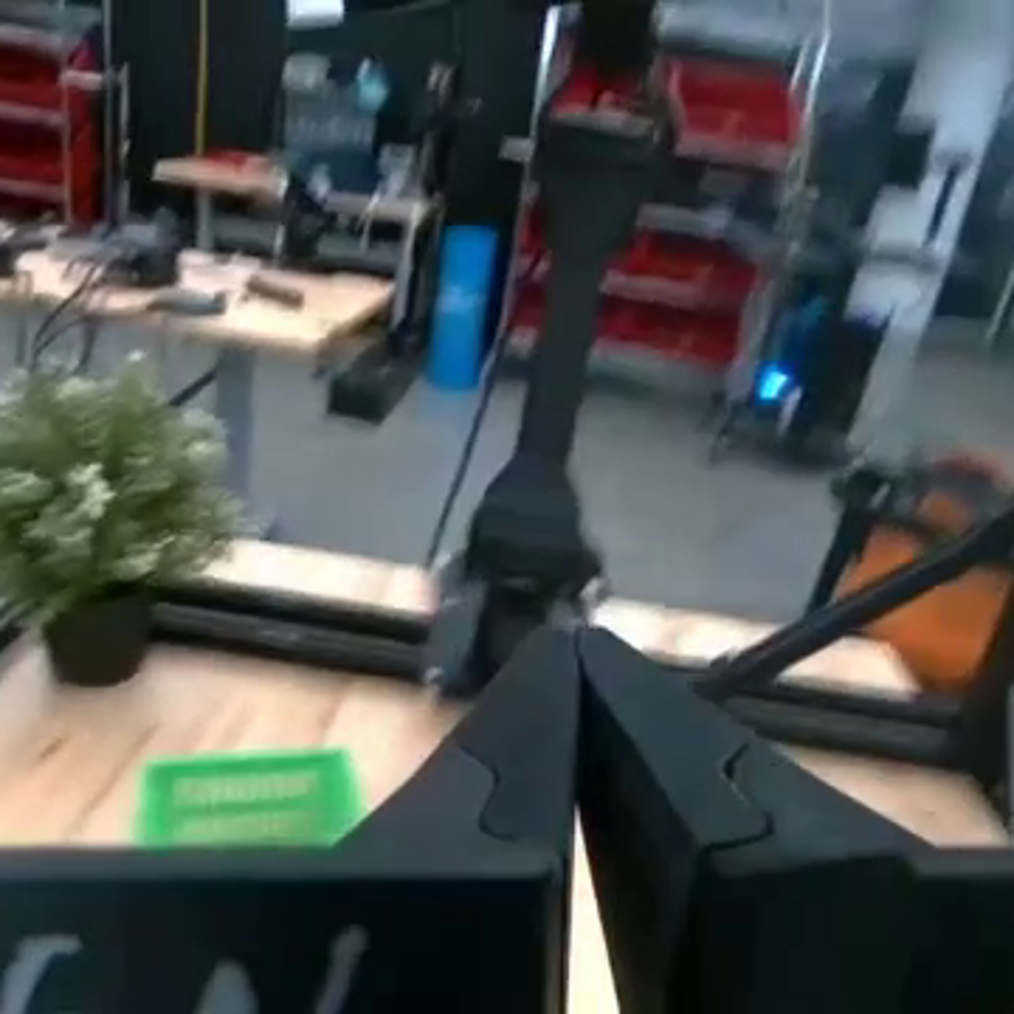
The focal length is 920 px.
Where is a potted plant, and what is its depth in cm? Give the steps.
Position in the image: (74, 511)
Endpoints: (3, 598), (157, 393)
Apparent size = √((157 - 3)² + (598 - 393)²) = 256 px
True size ≈ 16.1 cm
Distance from the camera = focal length × true size / apparent size = 920 × 16.1 / 256 = 57.9 cm
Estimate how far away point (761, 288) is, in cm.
410.4
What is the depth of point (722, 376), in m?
4.406
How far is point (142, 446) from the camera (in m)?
0.581
